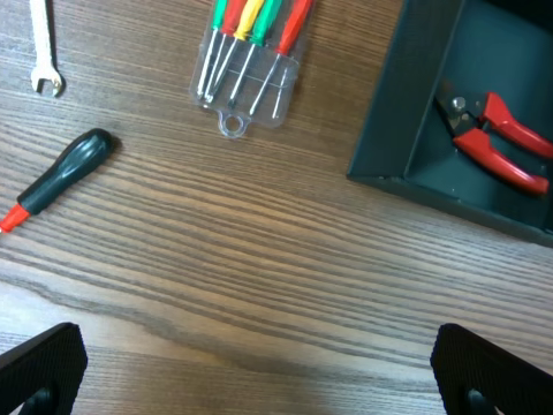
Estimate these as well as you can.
- Tell me the distance between the camera and the point at (512, 292). A rough figure will do. Say it as you would aloud.
- thirty-five centimetres
- Give me the range from the camera to the point at (221, 193). A rough figure will do. Say it as you would aloud.
- twenty-nine centimetres
- If I'm looking through this camera, how far away is the point at (360, 168)? A rough figure will do. Say it as you would aloud.
- twenty-nine centimetres
- What is the direct line distance between the point at (110, 99) and the point at (68, 117)? A rough figure will do. Say it as you would aloud.
- three centimetres
- What's the distance to the point at (204, 145) from the camera position? A rough figure will do. Say it as you would aloud.
- twenty-eight centimetres
